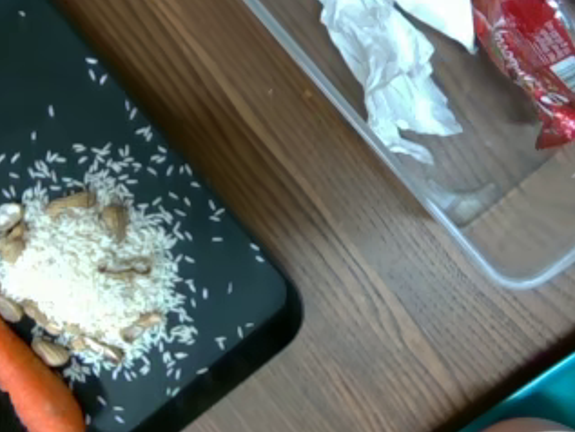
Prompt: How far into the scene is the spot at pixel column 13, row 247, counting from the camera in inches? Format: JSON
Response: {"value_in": 13.3}

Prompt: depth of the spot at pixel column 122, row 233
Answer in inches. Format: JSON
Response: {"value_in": 13.2}

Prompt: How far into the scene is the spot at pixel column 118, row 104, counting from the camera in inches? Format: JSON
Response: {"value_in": 13.2}

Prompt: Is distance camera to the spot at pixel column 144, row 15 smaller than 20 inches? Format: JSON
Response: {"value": true}

